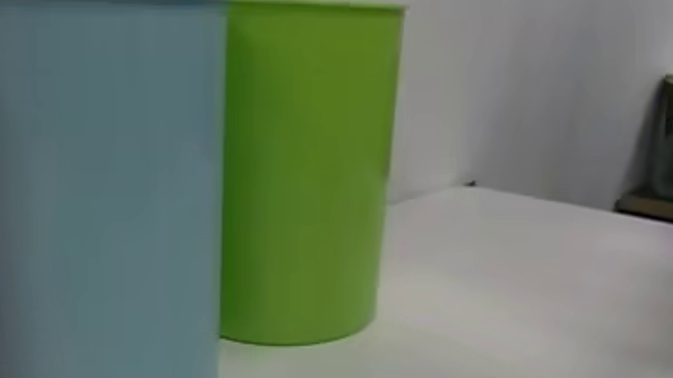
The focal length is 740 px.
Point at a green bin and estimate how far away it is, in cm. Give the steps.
Location: (309, 111)
Opposite edges: (304, 342), (316, 2)
Apparent size = √((316 - 304)² + (342 - 2)²) = 340 px
Real size ≈ 21.7 cm
Distance from the camera = focal length · real size / apparent size = 740 · 21.7 / 340 = 47.2 cm
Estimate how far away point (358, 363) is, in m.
0.478
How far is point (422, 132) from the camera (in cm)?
87.8
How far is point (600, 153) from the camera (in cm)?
133.0
